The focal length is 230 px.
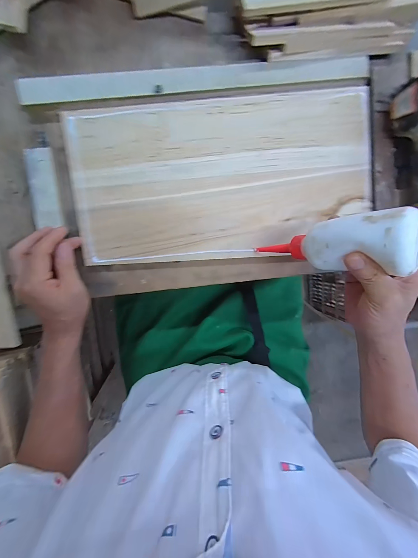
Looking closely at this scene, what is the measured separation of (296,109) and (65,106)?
310mm

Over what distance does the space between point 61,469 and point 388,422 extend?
40.1 centimetres

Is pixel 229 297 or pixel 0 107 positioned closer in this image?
pixel 0 107

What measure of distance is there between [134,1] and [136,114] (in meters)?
0.134

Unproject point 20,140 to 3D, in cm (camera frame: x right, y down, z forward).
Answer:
(-23.9, -17.7, 29.2)

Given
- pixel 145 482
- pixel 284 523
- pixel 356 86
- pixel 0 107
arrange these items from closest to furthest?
1. pixel 284 523
2. pixel 145 482
3. pixel 0 107
4. pixel 356 86

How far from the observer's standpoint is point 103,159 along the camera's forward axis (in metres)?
0.300

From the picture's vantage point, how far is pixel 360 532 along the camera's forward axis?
0.142 m

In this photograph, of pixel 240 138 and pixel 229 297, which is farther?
pixel 229 297

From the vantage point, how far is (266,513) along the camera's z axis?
14.9 centimetres

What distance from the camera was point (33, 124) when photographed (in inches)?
11.51

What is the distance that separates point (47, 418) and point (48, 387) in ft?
0.118

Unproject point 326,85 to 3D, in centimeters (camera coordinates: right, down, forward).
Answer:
(16.7, -27.5, 32.7)

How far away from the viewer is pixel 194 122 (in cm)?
31.1

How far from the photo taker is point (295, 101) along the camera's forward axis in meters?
0.323

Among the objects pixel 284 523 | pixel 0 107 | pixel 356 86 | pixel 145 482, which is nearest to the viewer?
pixel 284 523

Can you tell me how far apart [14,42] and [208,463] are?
19.87 inches

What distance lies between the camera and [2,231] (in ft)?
0.985

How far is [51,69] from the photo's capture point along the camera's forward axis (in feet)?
0.932

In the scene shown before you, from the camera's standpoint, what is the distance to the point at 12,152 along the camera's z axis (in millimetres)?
293

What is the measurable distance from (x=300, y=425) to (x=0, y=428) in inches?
14.60

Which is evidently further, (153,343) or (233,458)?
(153,343)

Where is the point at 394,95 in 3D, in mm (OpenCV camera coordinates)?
(258, -255, 318)
